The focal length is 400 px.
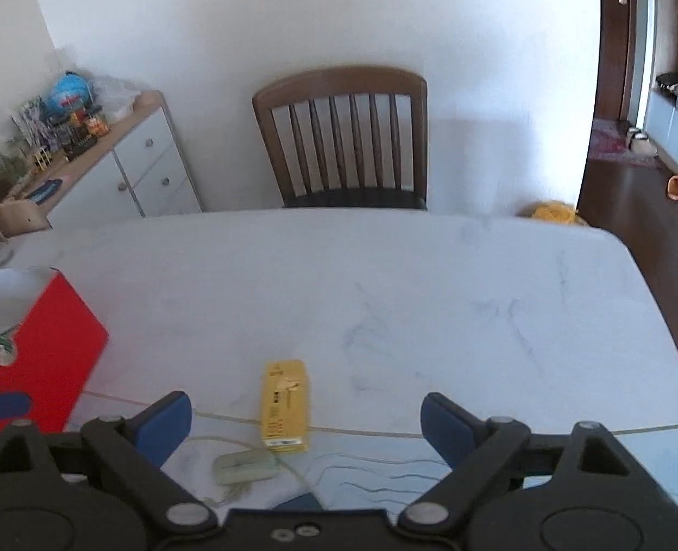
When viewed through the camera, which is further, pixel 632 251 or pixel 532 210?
pixel 632 251

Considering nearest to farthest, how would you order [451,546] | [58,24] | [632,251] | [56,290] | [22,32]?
[451,546] < [56,290] < [22,32] < [58,24] < [632,251]

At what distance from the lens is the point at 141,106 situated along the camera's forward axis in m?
1.067

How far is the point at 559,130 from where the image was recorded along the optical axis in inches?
40.66

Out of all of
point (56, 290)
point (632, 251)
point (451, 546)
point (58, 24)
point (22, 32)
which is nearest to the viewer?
point (451, 546)

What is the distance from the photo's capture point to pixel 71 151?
85.4 cm

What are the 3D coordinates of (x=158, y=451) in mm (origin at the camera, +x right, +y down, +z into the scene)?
(-50, 49, 97)

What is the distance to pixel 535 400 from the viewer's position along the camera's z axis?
301 millimetres

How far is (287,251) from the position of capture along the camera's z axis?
47.7 centimetres

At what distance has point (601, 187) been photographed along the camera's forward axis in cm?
182.7

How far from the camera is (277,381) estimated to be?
311mm

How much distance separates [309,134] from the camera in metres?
1.089

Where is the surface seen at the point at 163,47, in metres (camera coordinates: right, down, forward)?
(-0.498, -0.688, 0.979)

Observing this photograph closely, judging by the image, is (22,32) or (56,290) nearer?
(56,290)

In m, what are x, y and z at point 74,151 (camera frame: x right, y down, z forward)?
(-0.676, -0.339, 0.856)

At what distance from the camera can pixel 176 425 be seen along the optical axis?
0.360 ft

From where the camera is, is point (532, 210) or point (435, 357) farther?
point (532, 210)

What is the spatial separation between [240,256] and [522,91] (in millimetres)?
951

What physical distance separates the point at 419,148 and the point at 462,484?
106.0cm

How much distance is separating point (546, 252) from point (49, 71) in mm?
1444

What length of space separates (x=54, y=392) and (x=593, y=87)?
1.362m

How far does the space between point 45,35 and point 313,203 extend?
43.09 inches

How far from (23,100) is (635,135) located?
3.192 metres
